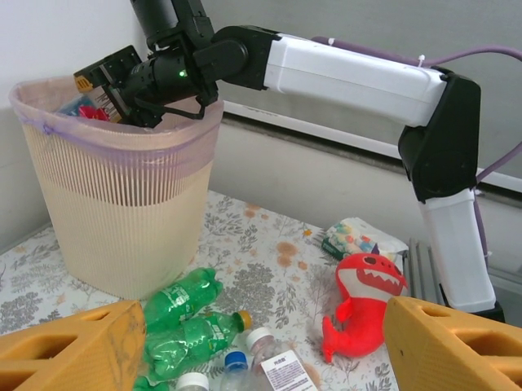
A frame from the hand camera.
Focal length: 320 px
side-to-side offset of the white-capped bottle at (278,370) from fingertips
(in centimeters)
Close to 2.3cm to the right.
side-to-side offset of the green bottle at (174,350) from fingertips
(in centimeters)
Close to 11.0cm to the left.
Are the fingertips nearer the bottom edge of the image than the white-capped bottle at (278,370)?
No.
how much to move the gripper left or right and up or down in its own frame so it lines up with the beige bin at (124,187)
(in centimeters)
In the gripper's own frame, pointing the fingers straight at the beige bin at (124,187) calls for a shift of 16.9cm to the left and 8.9cm down.
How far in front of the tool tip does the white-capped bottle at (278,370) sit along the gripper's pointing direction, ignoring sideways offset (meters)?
That'd be 0.211m.
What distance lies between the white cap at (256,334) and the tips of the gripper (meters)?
The fingertips are 0.408m from the white cap at (256,334).
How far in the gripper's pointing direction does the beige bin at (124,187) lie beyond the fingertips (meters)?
0.290m or so.
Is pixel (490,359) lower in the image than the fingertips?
Yes.
